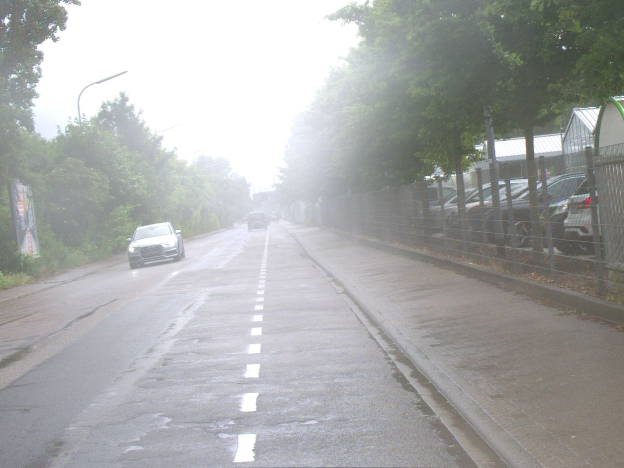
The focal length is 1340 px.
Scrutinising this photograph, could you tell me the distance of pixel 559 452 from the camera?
7707 millimetres

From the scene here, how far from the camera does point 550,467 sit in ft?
24.0

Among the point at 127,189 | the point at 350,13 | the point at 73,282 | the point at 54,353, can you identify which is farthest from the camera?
the point at 127,189

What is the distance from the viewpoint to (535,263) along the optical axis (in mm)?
18857

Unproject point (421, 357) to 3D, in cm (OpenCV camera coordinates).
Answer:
(106, 120, 1302)

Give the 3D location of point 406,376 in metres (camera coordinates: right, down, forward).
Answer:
(0.84, 1.25, 11.85)

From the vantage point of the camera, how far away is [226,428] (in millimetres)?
9469

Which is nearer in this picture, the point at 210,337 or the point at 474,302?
the point at 210,337

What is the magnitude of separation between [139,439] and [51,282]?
127 ft

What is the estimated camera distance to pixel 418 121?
1064 inches

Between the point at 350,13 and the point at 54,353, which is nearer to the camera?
the point at 54,353

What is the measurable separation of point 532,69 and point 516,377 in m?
10.6

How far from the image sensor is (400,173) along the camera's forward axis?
4397cm

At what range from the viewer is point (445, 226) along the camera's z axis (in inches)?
1128

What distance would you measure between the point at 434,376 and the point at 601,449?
4.14m

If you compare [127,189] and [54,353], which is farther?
[127,189]

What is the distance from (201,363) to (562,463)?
6796 millimetres

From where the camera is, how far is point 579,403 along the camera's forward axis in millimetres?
9294

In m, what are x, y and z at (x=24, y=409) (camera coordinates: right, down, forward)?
(-2.36, 1.43, 11.00)

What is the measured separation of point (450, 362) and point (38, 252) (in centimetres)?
3576

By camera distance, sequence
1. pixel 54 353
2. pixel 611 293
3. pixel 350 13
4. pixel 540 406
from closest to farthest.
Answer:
1. pixel 540 406
2. pixel 611 293
3. pixel 54 353
4. pixel 350 13

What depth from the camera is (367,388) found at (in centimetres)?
1124

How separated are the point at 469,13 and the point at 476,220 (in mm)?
4581
